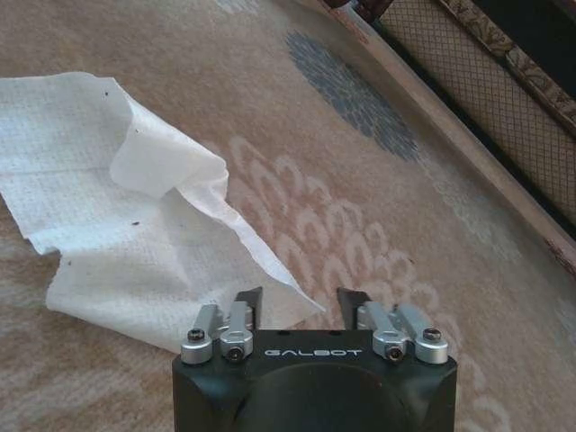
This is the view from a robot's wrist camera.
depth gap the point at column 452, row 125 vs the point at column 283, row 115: 920 mm
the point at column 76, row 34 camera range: 299 mm
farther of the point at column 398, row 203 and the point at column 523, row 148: The point at column 523, row 148
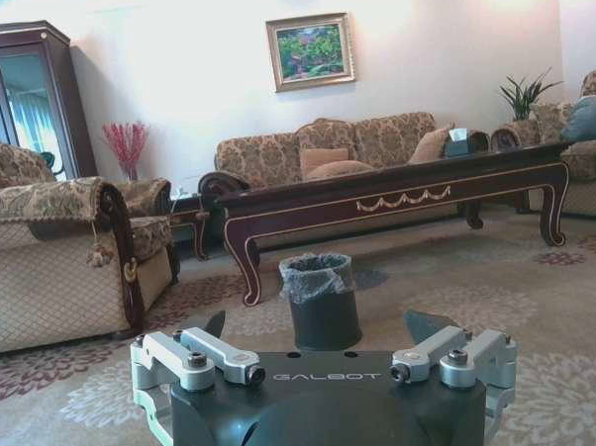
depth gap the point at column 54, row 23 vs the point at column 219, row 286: 1327 mm
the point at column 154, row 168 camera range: 3771 mm
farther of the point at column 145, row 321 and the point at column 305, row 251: The point at column 305, row 251
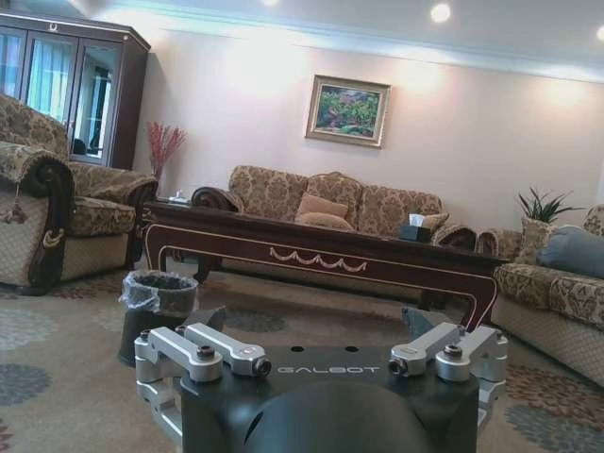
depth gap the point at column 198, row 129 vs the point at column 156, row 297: 2819 mm
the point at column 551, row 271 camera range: 2051 mm
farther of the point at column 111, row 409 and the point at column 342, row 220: The point at column 342, row 220
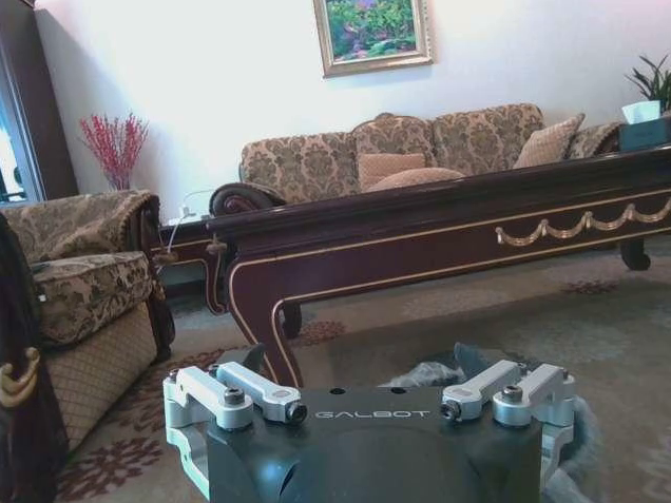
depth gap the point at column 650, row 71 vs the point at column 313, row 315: 1261 mm
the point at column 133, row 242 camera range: 1468 mm
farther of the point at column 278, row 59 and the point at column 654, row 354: The point at column 278, row 59
